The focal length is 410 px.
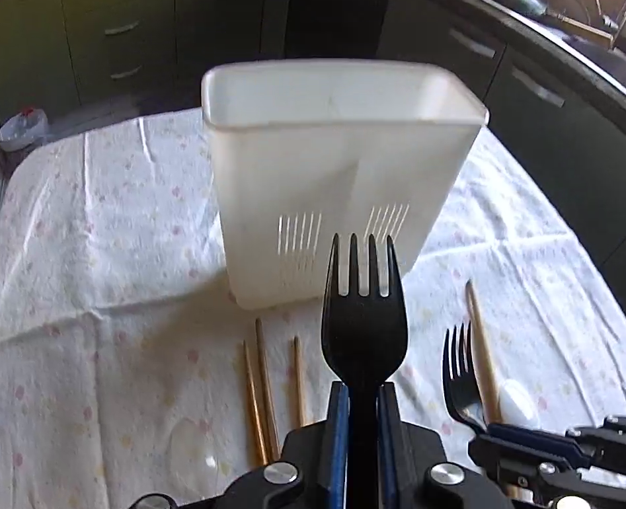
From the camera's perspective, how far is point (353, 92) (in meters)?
0.224

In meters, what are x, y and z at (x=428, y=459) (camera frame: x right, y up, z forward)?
(0.025, -0.046, 0.080)

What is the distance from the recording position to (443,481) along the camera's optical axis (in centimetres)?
6.8

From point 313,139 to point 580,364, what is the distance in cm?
28.0

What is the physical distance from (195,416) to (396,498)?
0.197m

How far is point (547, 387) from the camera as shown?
263 mm

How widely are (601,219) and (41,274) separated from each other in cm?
78.2

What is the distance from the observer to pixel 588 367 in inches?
10.83

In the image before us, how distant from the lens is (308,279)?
270 mm

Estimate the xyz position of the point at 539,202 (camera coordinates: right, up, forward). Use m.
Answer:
(0.247, 0.063, 0.399)

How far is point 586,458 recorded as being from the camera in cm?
14.0

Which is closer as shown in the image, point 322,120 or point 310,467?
point 310,467

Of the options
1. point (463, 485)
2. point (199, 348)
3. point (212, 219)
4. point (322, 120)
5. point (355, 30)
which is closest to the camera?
point (463, 485)

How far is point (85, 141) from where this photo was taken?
1.315 feet

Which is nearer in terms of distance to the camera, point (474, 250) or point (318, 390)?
point (318, 390)

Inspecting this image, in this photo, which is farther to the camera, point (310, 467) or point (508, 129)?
point (508, 129)

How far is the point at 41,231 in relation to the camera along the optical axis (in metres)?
0.319

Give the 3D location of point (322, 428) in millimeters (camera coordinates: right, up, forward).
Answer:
(2, -43, 95)

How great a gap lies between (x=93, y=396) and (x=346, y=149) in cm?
22.1

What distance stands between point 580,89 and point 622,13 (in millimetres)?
499

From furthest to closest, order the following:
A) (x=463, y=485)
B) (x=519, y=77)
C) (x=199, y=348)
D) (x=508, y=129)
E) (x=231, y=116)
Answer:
(x=508, y=129), (x=519, y=77), (x=199, y=348), (x=231, y=116), (x=463, y=485)

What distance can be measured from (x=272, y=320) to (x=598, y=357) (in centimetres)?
27.9

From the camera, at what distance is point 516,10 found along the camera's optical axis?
2.466ft
